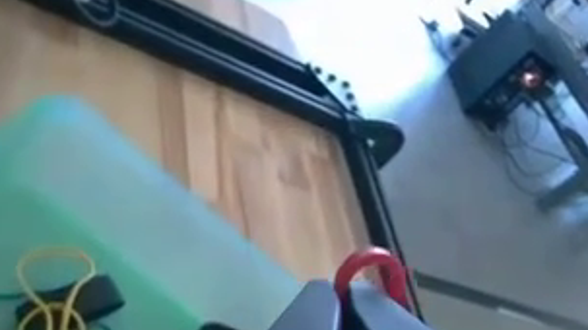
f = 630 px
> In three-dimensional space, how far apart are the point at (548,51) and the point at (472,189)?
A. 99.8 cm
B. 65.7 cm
A. 99.8 cm
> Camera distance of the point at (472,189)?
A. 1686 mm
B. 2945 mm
B. 2945 mm
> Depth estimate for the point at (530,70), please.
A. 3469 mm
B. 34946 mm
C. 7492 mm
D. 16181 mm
A. 3469 mm
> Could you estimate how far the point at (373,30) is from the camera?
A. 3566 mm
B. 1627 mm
A. 3566 mm
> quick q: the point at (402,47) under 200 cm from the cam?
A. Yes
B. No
B. No
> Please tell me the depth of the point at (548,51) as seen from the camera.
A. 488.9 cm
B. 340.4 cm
B. 340.4 cm
